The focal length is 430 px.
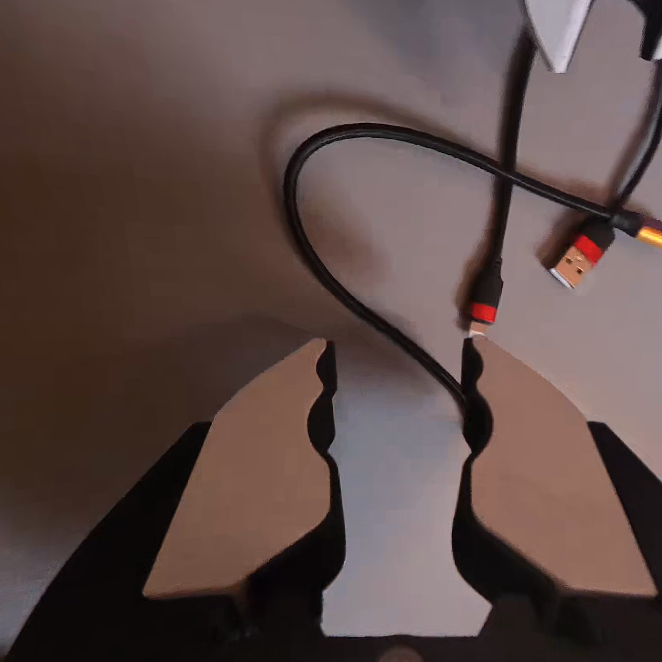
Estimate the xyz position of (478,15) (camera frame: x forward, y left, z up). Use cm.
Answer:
(17.2, -6.0, 12.0)

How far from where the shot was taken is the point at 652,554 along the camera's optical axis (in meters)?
0.056

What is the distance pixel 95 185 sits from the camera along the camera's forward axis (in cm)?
17.3

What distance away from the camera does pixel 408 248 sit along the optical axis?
16.8 cm

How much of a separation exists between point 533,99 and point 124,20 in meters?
0.150

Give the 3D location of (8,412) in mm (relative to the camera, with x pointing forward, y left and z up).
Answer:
(169, 108, -30)

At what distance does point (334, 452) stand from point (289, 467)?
8.6 cm

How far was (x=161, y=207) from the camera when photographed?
172 millimetres

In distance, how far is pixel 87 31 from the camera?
17.5 cm

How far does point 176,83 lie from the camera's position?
17.4 cm

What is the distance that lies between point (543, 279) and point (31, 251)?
0.187 m

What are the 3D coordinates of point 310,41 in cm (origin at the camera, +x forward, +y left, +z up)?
(17.3, 0.4, 10.4)

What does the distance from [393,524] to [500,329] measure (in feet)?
0.291

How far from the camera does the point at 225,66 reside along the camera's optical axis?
174 mm

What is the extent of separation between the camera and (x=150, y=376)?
6.64 inches

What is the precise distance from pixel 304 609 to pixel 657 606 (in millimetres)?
49

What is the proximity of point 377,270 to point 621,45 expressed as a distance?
13.6 centimetres

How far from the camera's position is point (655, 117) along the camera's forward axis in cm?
16.8
